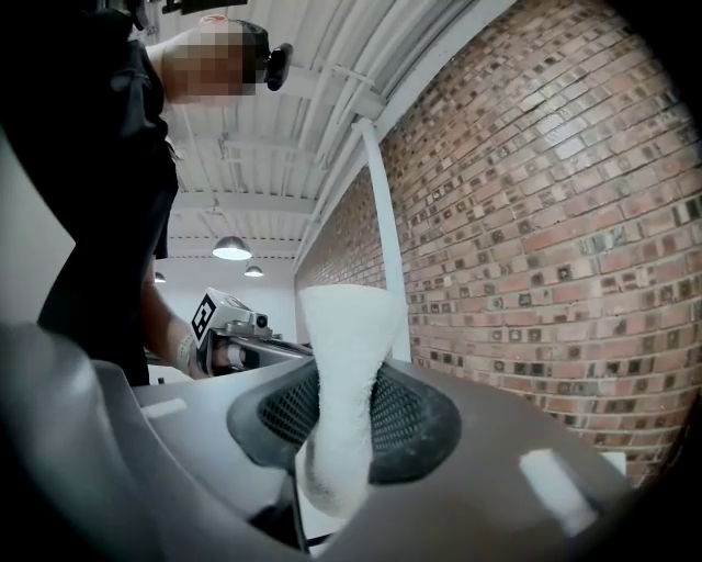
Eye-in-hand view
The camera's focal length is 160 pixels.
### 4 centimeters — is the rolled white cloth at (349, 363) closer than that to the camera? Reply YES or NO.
NO.

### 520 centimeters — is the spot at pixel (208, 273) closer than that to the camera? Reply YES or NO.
YES.

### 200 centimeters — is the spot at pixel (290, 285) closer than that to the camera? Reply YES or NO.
NO.

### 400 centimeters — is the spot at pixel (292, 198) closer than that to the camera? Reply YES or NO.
YES.

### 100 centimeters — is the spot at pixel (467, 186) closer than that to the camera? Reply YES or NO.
YES.

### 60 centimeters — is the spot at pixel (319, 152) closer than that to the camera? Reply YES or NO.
NO.

